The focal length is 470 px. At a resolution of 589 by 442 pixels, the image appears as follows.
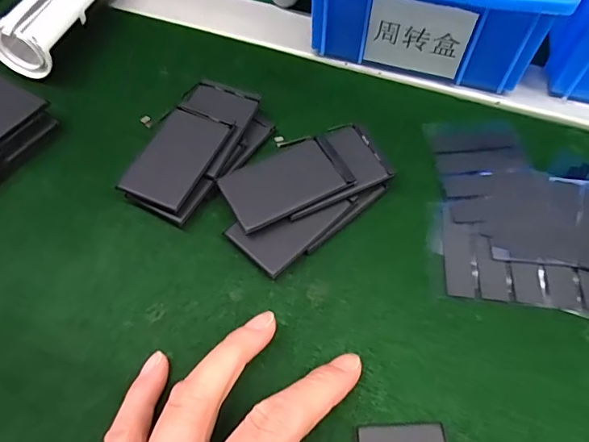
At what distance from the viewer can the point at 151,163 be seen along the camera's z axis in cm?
22.8

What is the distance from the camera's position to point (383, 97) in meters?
0.275

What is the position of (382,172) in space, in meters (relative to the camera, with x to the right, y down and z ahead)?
(0.043, -0.024, 0.231)

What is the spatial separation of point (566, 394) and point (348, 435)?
89 mm

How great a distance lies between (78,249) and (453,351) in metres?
0.172

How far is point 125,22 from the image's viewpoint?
0.292 m

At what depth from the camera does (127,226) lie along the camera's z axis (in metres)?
0.227

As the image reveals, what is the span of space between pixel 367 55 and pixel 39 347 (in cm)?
22.6

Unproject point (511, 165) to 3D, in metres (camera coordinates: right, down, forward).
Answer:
(0.113, -0.029, 0.247)

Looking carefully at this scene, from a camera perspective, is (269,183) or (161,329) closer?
(161,329)

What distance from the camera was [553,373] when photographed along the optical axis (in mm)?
194

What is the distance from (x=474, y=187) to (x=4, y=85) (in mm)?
256

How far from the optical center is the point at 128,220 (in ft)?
0.751

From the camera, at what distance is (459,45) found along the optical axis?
0.254m

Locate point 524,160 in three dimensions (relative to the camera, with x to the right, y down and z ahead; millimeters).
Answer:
(121, -32, 249)

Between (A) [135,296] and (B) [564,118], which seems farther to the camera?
(B) [564,118]

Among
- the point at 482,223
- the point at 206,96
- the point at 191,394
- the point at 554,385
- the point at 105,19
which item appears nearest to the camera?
the point at 191,394

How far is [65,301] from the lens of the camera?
0.206 metres

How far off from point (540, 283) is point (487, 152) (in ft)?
0.248

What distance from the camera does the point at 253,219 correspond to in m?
0.213

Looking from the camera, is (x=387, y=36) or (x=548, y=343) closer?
(x=548, y=343)

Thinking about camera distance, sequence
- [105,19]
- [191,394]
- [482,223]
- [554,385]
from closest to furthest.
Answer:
[191,394]
[554,385]
[482,223]
[105,19]

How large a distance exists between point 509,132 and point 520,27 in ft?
0.177
